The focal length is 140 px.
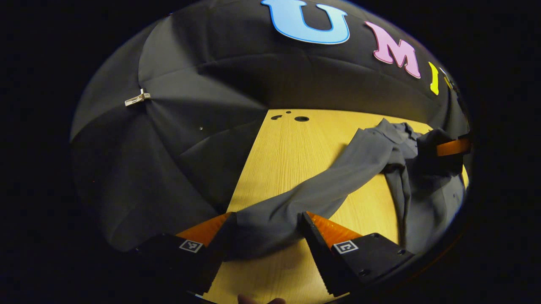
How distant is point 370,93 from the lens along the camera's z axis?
409 millimetres

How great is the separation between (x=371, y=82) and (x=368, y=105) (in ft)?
0.446

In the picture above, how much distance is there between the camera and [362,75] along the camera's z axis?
1.153 ft

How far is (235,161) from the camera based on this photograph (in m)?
0.590

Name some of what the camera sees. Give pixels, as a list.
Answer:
- metal clip (136, 99)

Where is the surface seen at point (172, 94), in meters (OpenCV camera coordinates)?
(-0.338, -0.238, 0.329)

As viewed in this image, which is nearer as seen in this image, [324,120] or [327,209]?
[327,209]

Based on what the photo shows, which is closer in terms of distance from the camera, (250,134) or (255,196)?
(255,196)

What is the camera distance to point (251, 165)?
0.292 m

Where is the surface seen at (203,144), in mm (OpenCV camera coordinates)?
(-261, -51, 482)

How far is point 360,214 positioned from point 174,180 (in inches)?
20.55

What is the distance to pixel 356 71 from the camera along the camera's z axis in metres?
0.347

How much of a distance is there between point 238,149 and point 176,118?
0.303m

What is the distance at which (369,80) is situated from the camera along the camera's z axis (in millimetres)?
358

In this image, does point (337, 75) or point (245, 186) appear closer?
point (245, 186)

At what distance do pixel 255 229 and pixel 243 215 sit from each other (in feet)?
0.094

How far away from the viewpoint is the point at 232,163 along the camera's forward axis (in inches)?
22.98

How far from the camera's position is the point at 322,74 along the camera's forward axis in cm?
39.1
